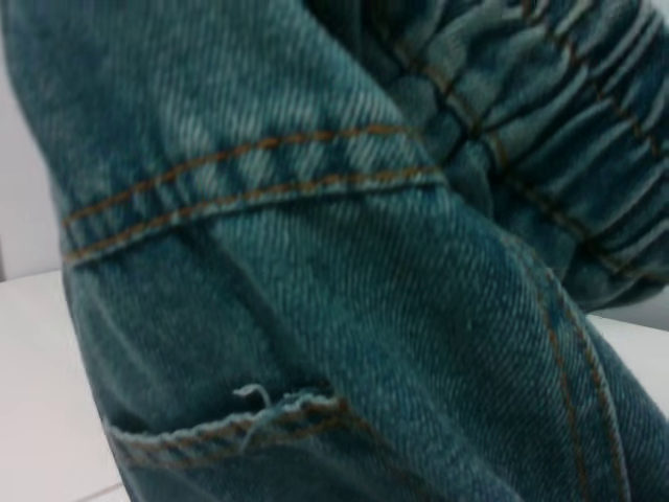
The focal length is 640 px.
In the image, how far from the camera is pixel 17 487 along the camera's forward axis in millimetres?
386

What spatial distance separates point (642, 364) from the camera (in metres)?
0.500

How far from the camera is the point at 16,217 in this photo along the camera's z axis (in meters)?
0.852

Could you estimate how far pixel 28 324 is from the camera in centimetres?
68.6

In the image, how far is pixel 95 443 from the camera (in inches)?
16.97

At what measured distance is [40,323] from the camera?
688 mm
